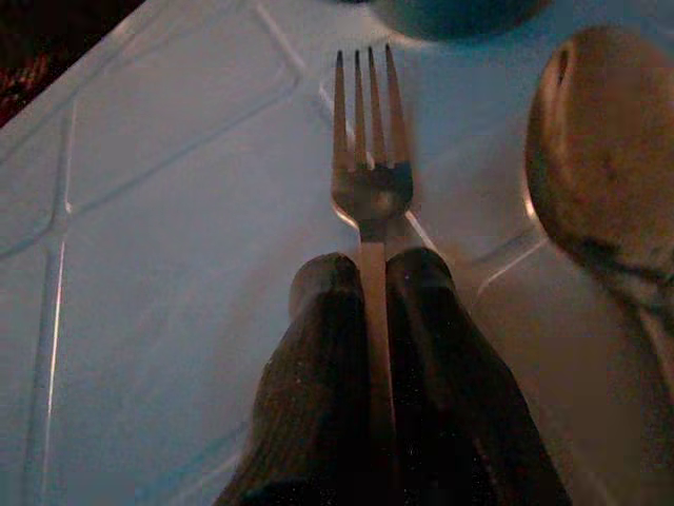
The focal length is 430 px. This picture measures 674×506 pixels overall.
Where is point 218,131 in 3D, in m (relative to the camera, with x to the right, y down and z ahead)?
(-0.047, -0.046, 0.168)

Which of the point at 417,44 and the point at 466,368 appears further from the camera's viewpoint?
the point at 417,44

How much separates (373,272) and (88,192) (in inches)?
5.29

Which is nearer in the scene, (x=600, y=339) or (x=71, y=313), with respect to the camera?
(x=600, y=339)

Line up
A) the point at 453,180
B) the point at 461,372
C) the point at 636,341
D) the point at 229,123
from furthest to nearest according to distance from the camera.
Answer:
the point at 229,123 > the point at 453,180 > the point at 636,341 > the point at 461,372

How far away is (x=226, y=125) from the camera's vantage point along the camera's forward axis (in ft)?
0.555

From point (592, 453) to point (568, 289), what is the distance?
3.5cm

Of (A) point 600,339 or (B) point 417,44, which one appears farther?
(B) point 417,44

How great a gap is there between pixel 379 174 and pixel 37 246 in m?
0.135

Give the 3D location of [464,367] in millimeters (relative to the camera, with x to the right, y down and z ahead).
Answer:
(19, 17, 62)

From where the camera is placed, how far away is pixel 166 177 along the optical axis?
162mm

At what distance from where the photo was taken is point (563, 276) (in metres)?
0.100

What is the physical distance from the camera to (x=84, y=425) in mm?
115

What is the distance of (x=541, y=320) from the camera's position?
9.7cm

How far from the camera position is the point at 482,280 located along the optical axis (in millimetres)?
105

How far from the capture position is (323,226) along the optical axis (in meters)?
0.126

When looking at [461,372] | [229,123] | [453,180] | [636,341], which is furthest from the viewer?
[229,123]

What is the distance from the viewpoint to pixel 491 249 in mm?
108

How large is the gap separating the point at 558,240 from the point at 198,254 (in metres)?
0.103

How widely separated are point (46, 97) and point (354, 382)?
0.833 ft

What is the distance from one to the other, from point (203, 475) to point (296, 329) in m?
0.053

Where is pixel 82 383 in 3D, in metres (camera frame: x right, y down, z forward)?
(-0.074, 0.039, 0.123)

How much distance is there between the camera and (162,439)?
0.107 metres
